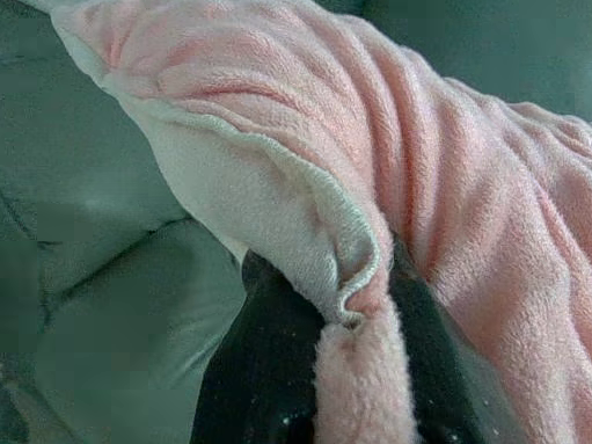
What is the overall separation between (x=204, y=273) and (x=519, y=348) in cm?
56.9

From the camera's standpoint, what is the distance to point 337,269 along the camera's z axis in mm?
66

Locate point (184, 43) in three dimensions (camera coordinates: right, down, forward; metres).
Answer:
(-0.025, -0.041, 0.108)

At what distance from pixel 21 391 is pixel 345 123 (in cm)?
97.6

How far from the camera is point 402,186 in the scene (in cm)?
9.7

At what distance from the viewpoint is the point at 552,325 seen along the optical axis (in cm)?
7.9

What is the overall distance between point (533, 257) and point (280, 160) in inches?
1.97

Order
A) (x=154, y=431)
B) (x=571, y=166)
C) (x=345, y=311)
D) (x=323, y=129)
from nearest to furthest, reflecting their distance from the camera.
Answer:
1. (x=345, y=311)
2. (x=323, y=129)
3. (x=571, y=166)
4. (x=154, y=431)

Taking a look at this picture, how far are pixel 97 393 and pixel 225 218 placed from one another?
0.490 meters

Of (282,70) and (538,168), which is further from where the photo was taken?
(538,168)

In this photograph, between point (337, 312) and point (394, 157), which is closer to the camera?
point (337, 312)

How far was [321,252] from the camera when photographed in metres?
0.067

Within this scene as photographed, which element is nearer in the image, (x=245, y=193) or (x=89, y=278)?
(x=245, y=193)

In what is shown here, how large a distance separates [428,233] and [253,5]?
0.077 metres

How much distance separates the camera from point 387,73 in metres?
0.110

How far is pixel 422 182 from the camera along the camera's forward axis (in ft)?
0.311

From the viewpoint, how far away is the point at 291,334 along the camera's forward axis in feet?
0.204

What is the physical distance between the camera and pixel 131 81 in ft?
0.367

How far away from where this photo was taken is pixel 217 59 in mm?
99

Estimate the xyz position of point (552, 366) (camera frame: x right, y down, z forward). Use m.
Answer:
(0.041, 0.023, 0.074)

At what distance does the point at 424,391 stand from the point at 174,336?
0.504 meters

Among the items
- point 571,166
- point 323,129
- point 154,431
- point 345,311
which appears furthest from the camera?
point 154,431

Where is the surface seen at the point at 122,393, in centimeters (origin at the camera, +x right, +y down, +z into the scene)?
(-18.0, 17.8, 49.1)
